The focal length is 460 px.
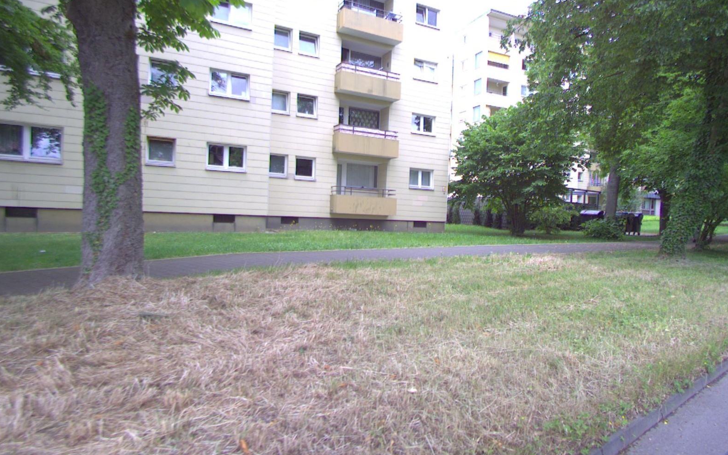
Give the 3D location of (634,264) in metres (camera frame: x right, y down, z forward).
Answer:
(6.15, 0.82, 10.27)

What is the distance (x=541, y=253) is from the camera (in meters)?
12.8

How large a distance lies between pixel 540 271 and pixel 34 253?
32.8 feet

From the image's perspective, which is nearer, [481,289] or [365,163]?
[481,289]

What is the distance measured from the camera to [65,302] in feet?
15.8

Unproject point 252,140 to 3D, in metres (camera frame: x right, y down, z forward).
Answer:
(-4.26, -3.19, 17.69)

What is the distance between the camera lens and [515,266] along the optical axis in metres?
9.24

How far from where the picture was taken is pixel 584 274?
8028 millimetres

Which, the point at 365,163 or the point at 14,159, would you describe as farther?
the point at 365,163

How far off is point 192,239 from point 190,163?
408cm

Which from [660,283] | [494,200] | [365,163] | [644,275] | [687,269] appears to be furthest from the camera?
[494,200]

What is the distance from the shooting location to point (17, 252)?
986cm

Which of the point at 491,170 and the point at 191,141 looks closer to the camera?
the point at 191,141

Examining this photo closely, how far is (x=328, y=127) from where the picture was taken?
20.6 meters

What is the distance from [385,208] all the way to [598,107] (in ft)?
33.2

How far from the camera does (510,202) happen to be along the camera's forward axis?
76.0 ft

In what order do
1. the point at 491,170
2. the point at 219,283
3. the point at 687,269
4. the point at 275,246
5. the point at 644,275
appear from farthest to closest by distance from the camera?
the point at 491,170 > the point at 275,246 > the point at 687,269 > the point at 644,275 > the point at 219,283

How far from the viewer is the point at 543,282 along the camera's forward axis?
294 inches

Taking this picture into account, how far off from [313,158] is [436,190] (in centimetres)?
662

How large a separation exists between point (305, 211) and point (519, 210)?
1085 centimetres

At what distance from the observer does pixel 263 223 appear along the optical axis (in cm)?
1804

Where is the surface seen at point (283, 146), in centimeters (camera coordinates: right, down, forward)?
(-345, -334, 1970)

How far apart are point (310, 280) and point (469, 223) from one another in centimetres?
2543
